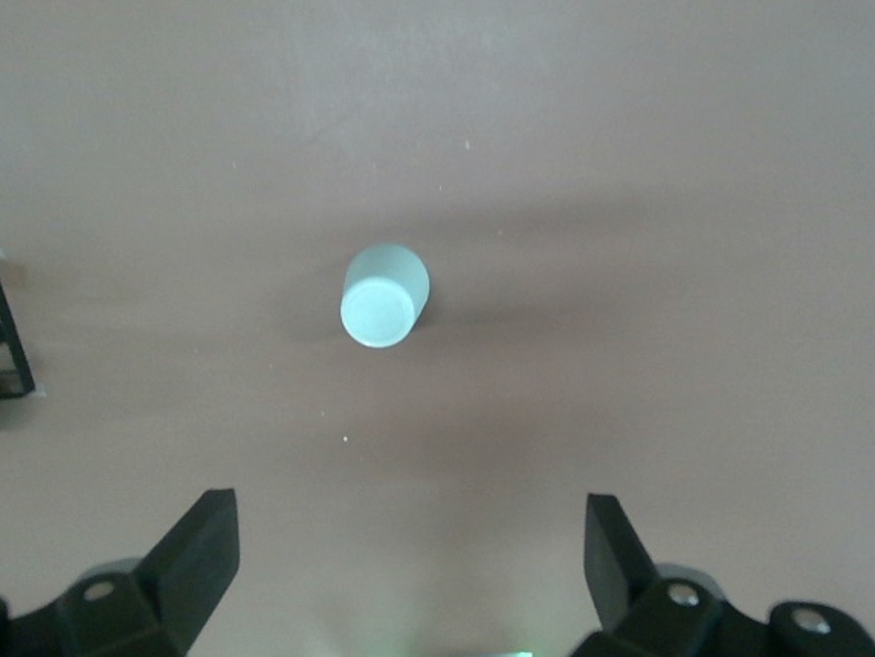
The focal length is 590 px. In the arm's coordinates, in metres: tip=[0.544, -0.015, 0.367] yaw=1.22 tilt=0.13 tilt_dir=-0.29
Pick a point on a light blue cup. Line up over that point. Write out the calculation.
Light blue cup: at (385, 286)
Where the gripper would land: (435, 257)
Offset right in the picture ≈ -0.037 m
Offset up in the picture ≈ -0.007 m
Picture right, in the arm's axes = (cos(yaw), sin(yaw)) = (cos(1.22), sin(1.22)) = (0.344, 0.939)
Picture up, in the arm's axes = (-sin(yaw), cos(yaw)) = (-0.939, 0.344)
Move = offset right · picture right + offset up · picture up = -0.037 · (0.344, 0.939) + (-0.007) · (-0.939, 0.344) = (-0.006, -0.037) m
Target = tip + move = (0.544, -0.015) + (-0.006, -0.037) = (0.538, -0.052) m
Length of the move = √((-0.006)² + (-0.037)²) = 0.037 m
Lined up already (within 0.02 m)? 0.037 ≥ 0.02, so no
